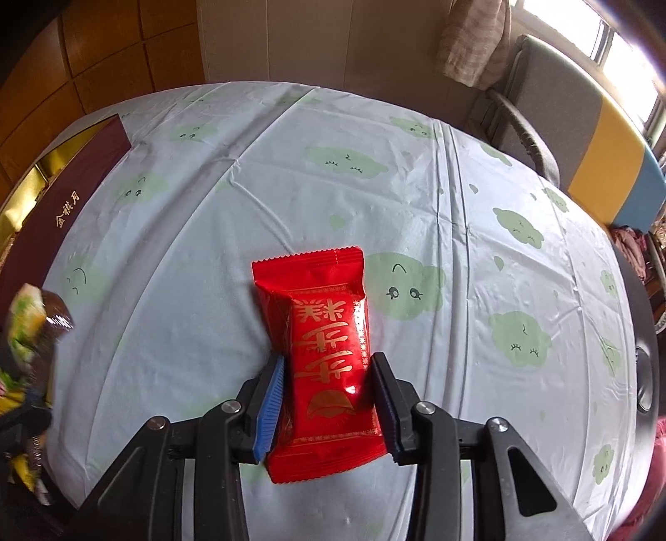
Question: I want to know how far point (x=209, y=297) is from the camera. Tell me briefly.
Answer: 13.4 centimeters.

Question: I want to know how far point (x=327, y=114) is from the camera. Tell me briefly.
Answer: 24.3 centimeters.

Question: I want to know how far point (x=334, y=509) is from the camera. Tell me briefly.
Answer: 8.9 centimeters.

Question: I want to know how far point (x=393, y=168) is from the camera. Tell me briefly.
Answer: 20.4 centimeters.

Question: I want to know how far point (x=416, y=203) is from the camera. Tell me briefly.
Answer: 18.6 centimeters.

